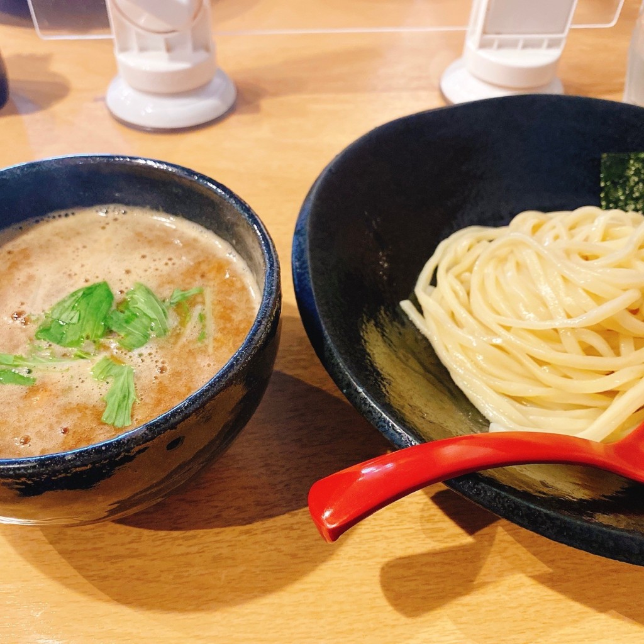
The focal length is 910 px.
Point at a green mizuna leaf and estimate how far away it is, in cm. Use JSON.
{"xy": [78, 317], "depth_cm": 36.7}
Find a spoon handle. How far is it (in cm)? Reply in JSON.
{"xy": [434, 467], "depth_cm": 31.9}
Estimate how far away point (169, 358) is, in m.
0.35
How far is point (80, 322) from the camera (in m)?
0.36
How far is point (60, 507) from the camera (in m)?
0.30
